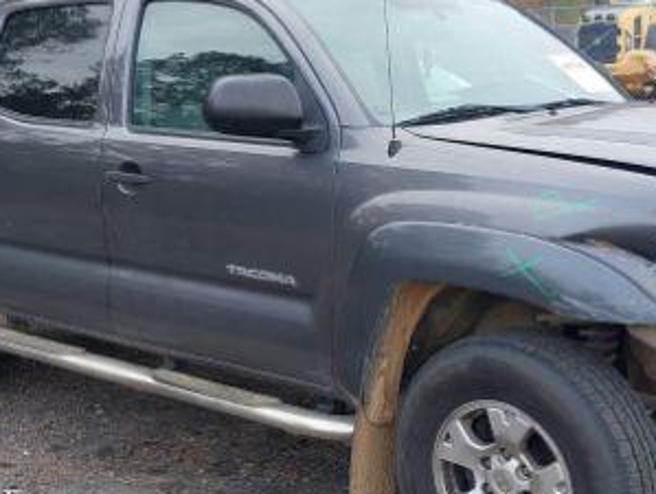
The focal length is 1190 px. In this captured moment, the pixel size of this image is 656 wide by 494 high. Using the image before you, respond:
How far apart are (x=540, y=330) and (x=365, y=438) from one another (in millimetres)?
659

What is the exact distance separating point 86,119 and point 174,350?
100 cm

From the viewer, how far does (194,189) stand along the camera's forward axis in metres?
4.20

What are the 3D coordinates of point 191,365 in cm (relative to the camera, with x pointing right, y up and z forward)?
(-55, -48, 483)

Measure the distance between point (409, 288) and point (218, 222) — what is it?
838 millimetres

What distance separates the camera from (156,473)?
4778 millimetres

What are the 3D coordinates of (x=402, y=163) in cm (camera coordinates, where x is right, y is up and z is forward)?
(23, 25, 364)

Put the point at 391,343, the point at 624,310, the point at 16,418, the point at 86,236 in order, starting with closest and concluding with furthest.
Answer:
the point at 624,310, the point at 391,343, the point at 86,236, the point at 16,418

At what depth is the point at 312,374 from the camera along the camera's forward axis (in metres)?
3.95

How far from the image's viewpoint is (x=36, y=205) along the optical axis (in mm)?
4875

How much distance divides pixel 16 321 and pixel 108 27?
5.41 feet

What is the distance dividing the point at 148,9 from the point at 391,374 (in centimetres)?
182

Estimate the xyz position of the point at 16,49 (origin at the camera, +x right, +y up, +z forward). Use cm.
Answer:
(-135, 85, 526)

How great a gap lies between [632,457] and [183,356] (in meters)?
1.88

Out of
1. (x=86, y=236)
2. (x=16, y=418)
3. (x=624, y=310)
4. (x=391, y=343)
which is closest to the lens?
(x=624, y=310)

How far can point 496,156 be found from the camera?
3.50 meters

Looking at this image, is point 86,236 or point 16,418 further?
point 16,418

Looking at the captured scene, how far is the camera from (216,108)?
12.2 ft

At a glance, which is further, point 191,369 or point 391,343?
point 191,369

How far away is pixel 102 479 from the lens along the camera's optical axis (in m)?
4.73

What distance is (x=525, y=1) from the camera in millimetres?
43709

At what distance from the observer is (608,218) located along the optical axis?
315 cm
